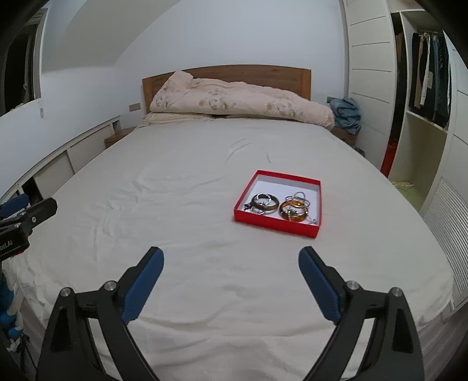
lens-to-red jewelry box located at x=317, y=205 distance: 44.2cm
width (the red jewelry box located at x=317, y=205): 21.8cm
